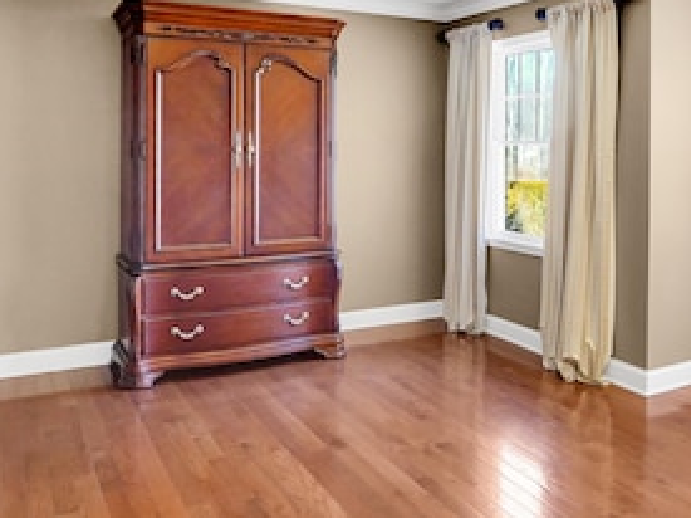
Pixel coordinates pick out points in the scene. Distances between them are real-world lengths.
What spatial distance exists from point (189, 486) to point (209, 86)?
234cm

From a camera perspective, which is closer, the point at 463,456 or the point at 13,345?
the point at 463,456

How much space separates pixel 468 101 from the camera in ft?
18.5

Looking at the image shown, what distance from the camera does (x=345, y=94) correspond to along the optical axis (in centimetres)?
574

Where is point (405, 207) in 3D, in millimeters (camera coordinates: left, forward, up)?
(-467, 6004, 386)

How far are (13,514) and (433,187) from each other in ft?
12.2

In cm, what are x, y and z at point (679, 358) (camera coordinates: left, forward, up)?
(-187, 428, -56)

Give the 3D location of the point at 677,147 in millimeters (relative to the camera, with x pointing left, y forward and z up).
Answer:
(-1805, 4153, 611)

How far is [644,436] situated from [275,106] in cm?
281

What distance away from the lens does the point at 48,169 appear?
505 centimetres

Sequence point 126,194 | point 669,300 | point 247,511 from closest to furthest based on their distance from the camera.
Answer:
point 247,511 → point 669,300 → point 126,194

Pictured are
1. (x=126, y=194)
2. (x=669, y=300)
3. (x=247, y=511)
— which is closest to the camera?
(x=247, y=511)

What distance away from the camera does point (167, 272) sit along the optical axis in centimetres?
476

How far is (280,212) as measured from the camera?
16.4ft

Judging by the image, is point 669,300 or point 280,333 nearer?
point 669,300

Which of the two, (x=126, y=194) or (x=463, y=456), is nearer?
(x=463, y=456)

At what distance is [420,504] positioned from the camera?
3050 mm

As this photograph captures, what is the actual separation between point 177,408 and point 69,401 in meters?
0.62

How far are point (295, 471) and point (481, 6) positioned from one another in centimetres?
353

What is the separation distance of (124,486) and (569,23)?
3314 mm

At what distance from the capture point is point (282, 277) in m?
5.02

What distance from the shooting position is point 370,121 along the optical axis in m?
5.84

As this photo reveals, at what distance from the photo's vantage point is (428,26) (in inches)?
235
